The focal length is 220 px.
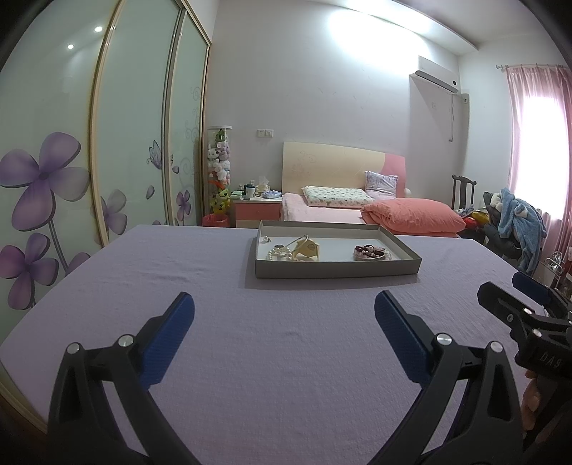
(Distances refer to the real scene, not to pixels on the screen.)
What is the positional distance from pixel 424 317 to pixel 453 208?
2.868 meters

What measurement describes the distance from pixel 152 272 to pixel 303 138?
7.251 ft

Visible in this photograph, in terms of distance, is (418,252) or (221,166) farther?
(221,166)

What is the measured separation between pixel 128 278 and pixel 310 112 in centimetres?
234.0

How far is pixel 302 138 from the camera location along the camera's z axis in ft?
7.270

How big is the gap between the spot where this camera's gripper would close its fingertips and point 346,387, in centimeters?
14.5

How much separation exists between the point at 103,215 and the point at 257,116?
1861 mm

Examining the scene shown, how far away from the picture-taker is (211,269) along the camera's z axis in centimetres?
38.1

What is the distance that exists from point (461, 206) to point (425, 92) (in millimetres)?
1579

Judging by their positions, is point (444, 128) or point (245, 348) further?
point (444, 128)

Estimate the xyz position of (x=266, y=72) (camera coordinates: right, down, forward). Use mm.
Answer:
(-202, -1757, 1921)

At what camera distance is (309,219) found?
5.412 ft

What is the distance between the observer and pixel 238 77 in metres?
1.914

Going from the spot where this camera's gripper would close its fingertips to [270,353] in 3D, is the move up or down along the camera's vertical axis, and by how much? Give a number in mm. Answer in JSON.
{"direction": "down", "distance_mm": 101}

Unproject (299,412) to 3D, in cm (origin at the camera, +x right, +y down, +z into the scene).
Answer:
(1.3, 16.4, 15.2)

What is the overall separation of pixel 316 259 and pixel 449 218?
1.392 metres

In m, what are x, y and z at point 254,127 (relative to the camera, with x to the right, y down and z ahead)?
(-0.328, -1.132, 2.140)

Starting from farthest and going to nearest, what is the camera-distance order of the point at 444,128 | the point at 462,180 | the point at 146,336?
the point at 444,128 > the point at 462,180 > the point at 146,336

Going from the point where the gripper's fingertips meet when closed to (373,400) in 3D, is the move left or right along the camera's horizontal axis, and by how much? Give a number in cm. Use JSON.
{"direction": "right", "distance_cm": 8.7}

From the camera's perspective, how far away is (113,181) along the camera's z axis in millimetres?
827

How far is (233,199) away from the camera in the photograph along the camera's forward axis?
6.806 ft

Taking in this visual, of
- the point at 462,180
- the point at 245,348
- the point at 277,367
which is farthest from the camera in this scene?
the point at 462,180

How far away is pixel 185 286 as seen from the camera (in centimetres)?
32.4

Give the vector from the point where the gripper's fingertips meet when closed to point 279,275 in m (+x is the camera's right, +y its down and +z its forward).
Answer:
(-0.009, 0.036, 0.235)

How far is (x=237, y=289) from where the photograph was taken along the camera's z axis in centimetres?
33.2

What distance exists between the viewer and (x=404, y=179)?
7.660 ft

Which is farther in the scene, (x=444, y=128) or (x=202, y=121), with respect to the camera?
(x=444, y=128)
